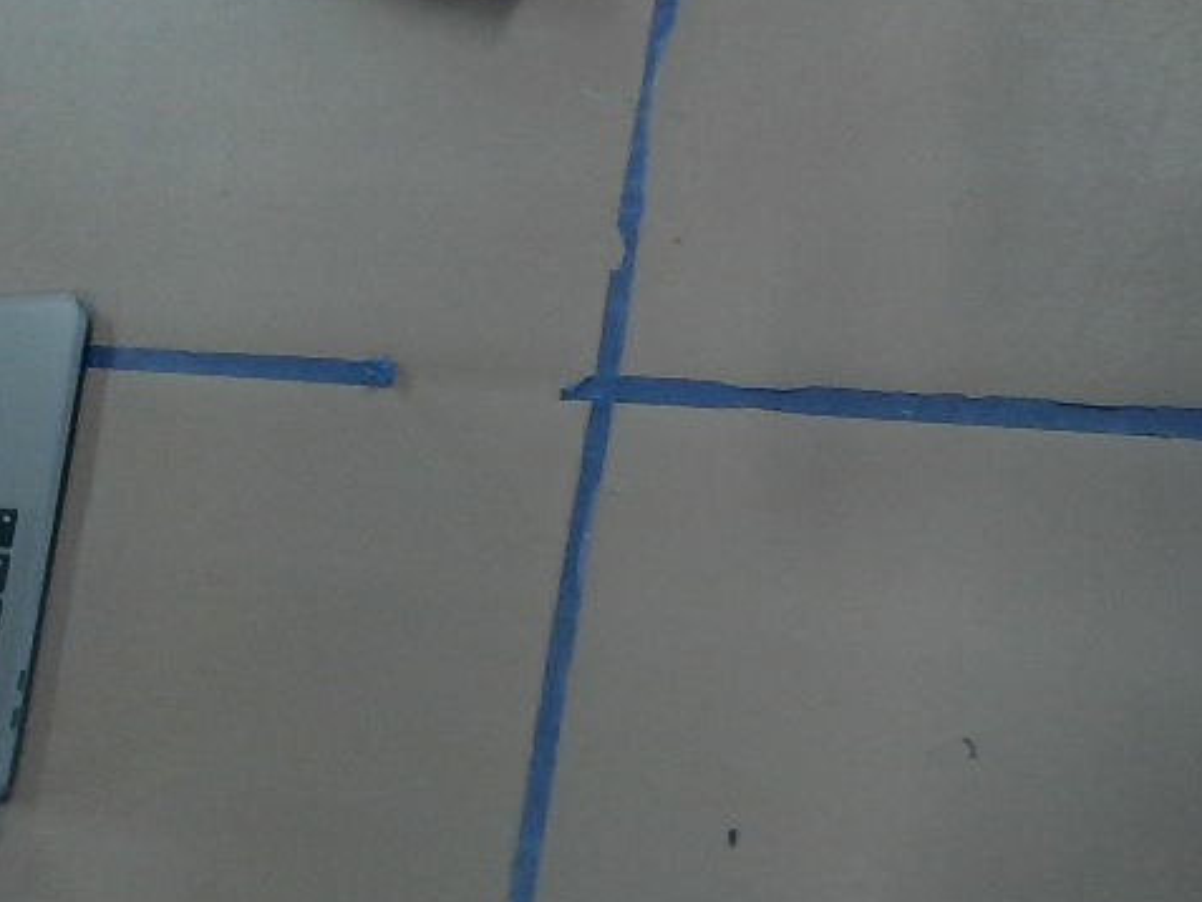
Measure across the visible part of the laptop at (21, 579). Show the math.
Actual size ≈ 18.8 cm
Edge pixels: (21, 298), (21, 734)
Size in pixels = 734 - 298 = 436 px
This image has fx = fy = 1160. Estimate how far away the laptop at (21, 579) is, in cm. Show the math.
Distance = focal length × actual size / size in pixels = 1160 × 18.8 / 436 = 50.0 cm
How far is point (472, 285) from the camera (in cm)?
45.2
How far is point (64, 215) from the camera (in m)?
0.528
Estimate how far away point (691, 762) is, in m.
0.386
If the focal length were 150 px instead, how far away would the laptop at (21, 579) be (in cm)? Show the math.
Distance = focal length × actual size / size in pixels = 150 × 18.8 / 436 = 6.5 cm
